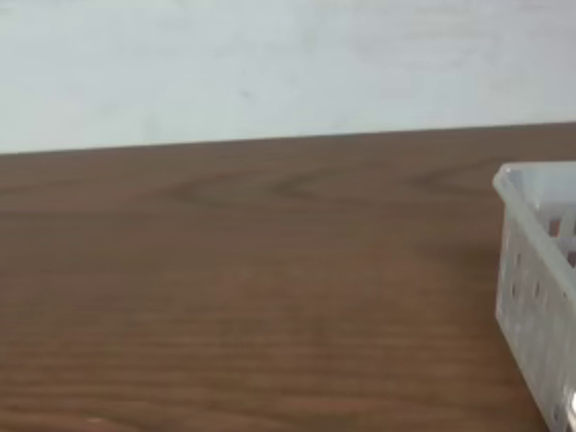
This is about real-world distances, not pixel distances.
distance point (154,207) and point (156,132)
12.3 centimetres

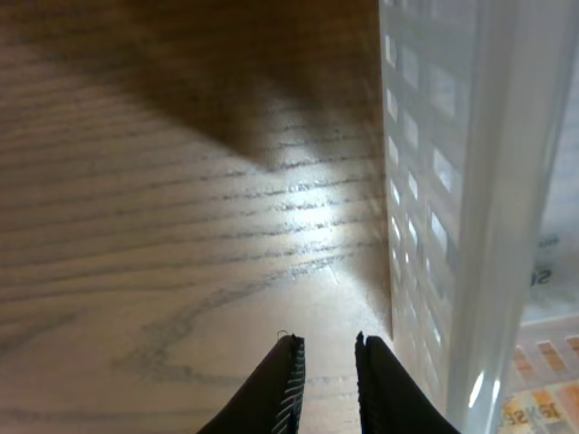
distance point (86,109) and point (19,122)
1.9 centimetres

